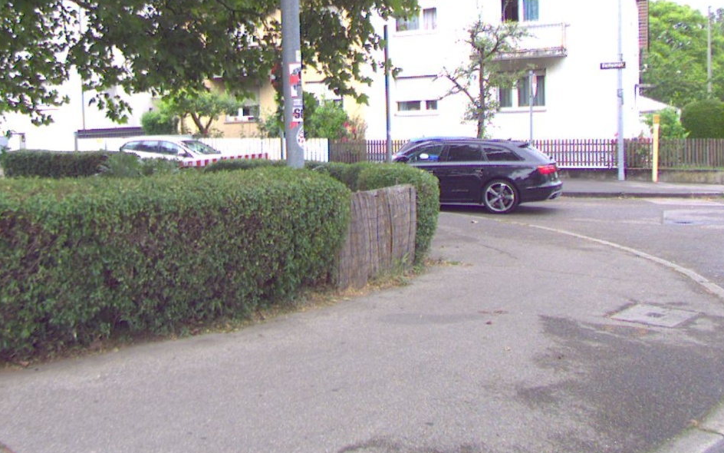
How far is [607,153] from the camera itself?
26396 millimetres

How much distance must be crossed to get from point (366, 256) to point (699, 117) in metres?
27.7

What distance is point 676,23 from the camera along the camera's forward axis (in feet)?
245

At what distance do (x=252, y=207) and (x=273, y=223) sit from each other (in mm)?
316

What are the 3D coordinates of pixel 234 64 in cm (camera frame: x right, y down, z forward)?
(-185, -226, 1082)

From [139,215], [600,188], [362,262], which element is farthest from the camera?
[600,188]

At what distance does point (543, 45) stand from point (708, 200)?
9.00 m

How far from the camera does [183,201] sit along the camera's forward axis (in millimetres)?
4762

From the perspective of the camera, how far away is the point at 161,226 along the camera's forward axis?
4.71m

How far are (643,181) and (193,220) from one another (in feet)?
61.6

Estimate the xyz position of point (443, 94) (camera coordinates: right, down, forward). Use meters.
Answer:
(2.47, -3.97, 24.13)

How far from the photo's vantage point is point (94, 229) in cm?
437

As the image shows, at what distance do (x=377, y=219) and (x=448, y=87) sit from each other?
17475mm

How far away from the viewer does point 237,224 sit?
5.18 m

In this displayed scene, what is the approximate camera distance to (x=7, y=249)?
3.93m

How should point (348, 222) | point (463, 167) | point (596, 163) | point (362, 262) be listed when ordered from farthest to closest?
point (596, 163)
point (463, 167)
point (362, 262)
point (348, 222)

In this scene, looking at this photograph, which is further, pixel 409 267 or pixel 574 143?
pixel 574 143

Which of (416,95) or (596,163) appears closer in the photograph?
(596,163)

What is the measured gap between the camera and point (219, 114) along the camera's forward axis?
89.0 feet

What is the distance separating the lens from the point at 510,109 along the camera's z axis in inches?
1077

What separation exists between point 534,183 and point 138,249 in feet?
39.7

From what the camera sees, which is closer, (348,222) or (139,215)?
(139,215)

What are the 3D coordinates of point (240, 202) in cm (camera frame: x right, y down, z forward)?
(-85, -16, 523)
